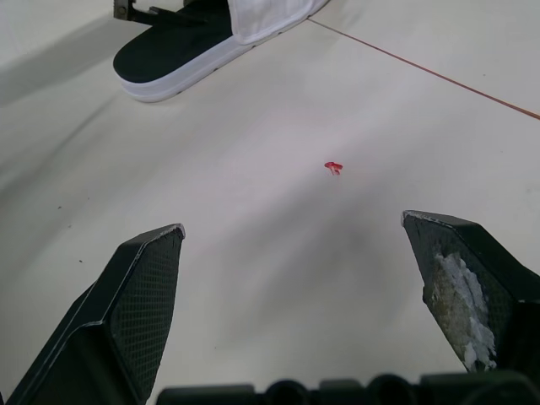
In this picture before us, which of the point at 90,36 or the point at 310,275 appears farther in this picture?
the point at 90,36

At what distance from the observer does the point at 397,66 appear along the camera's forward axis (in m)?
0.257

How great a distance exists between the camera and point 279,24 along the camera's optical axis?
0.972 ft

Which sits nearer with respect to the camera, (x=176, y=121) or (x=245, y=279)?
(x=245, y=279)

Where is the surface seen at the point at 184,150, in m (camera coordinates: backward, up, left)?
(-0.248, 0.042, 0.066)

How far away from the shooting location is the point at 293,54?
284 millimetres

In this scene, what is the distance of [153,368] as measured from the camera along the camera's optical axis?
7.5 centimetres

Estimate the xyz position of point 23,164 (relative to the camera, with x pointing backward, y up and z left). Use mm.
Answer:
(-274, 34, 211)

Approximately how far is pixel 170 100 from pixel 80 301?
0.248 m

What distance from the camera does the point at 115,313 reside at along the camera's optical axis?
61 millimetres

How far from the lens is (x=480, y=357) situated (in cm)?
6.6

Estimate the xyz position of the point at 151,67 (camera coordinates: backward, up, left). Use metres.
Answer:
(-0.281, 0.120, 0.104)

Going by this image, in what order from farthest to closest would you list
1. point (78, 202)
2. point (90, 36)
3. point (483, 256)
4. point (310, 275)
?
point (90, 36) → point (78, 202) → point (310, 275) → point (483, 256)

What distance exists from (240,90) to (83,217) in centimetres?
15.6

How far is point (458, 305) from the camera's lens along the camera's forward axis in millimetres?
72

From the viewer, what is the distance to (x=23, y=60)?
35.0 centimetres

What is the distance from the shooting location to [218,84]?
0.279m

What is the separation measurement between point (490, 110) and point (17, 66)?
45.2cm

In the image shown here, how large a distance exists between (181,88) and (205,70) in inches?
1.06

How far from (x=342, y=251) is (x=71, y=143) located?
245 millimetres

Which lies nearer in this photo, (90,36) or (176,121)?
(176,121)

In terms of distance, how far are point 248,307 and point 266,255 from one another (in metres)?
0.031

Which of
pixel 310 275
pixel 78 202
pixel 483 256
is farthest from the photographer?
pixel 78 202
